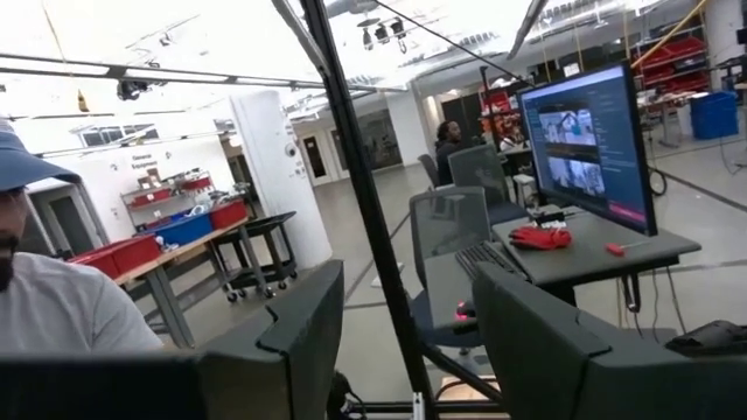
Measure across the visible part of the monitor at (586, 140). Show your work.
Actual size ≈ 41.4 cm
Opposite edges: (572, 77), (604, 217)
Size in the image = √((604 - 572)² + (217 - 77)²) = 144 px
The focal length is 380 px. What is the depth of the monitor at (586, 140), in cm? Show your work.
Depth = focal length · actual size / size in the image = 380 · 41.4 / 144 = 109.2 cm
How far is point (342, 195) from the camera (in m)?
5.976
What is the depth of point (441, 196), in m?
2.183
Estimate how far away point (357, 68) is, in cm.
514.9
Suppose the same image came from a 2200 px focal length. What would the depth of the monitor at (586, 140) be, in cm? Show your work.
Depth = focal length · actual size / size in the image = 2200 · 41.4 / 144 = 632.5 cm
